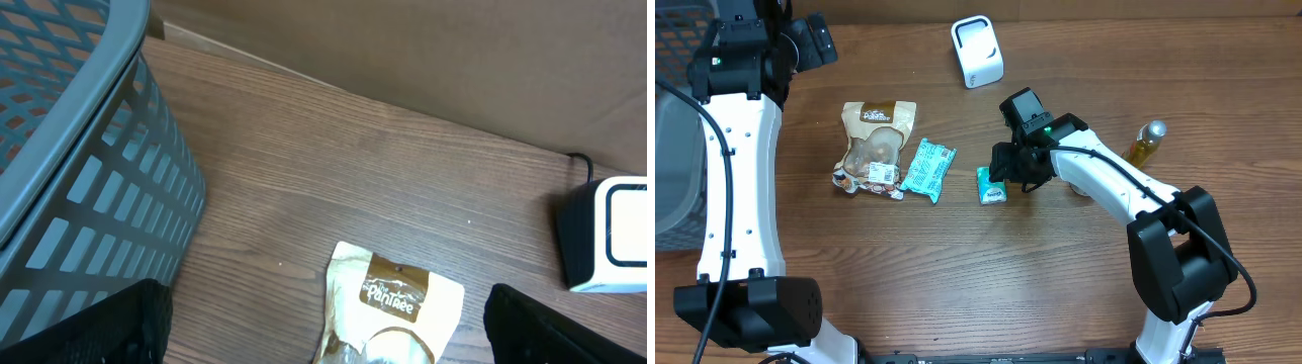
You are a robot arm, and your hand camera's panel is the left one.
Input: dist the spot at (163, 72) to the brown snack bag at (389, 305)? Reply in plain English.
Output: The actual distance between the spot at (163, 72) and the brown snack bag at (389, 305) is close to 45.5 cm.
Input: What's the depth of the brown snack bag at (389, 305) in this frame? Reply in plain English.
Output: The estimated depth of the brown snack bag at (389, 305) from the camera is 35.6 cm.
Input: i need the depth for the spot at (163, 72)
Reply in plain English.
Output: In camera coordinates, the spot at (163, 72) has a depth of 49.2 cm.
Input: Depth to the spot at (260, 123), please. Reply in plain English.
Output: The spot at (260, 123) has a depth from the camera of 46.2 cm.
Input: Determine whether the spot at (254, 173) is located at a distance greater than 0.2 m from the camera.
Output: Yes.
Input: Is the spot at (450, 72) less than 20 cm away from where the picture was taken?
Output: No.
